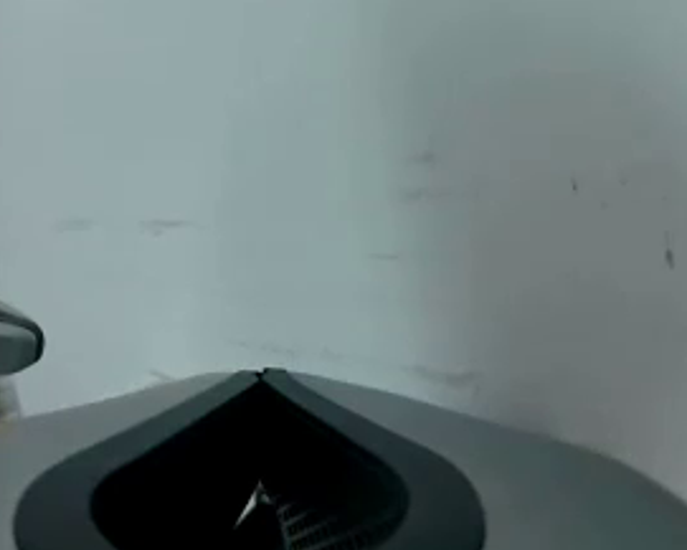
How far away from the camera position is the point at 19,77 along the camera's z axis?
2.050 ft

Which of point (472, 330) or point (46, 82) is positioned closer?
point (472, 330)

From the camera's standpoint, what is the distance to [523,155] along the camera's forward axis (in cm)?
29.8

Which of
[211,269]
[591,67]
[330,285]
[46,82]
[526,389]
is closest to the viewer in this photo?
[591,67]

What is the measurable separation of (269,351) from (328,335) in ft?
0.282

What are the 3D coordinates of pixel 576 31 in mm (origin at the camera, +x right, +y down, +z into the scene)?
(195, -180, 250)

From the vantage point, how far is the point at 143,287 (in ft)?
1.798

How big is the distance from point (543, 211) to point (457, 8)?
186 millimetres

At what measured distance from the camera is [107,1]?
1.448ft

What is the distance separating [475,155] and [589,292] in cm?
14.7

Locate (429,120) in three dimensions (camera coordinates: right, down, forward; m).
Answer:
(0.079, -0.133, 0.320)

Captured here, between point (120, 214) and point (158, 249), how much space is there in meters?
0.106

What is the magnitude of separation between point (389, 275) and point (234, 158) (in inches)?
8.64

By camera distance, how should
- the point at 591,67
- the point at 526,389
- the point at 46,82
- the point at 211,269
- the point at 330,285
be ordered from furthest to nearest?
the point at 46,82
the point at 211,269
the point at 330,285
the point at 526,389
the point at 591,67

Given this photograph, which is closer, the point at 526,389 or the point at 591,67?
the point at 591,67

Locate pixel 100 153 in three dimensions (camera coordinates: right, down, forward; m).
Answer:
(-0.402, -0.191, 0.529)

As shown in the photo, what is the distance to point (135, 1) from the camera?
0.416m

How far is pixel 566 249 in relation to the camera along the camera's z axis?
0.998ft

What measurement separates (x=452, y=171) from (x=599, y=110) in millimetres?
129

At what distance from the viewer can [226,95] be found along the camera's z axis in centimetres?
39.7

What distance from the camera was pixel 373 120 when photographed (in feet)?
1.113

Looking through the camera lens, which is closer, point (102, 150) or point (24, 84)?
point (102, 150)

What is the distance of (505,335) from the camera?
13.50 inches
